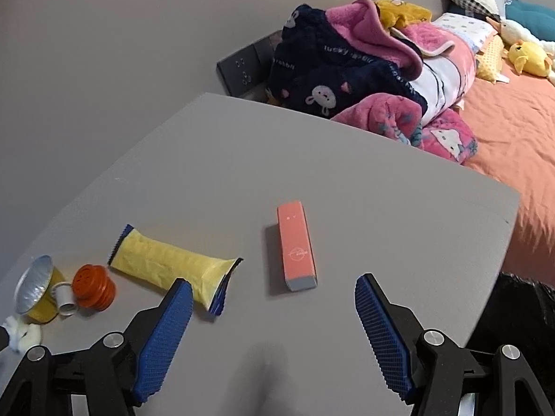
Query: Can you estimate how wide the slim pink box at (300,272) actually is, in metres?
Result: 0.02 m
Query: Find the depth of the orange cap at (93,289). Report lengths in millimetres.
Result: 212 mm
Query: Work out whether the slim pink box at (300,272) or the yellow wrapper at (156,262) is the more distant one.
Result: The yellow wrapper
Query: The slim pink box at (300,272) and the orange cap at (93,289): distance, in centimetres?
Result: 18 cm
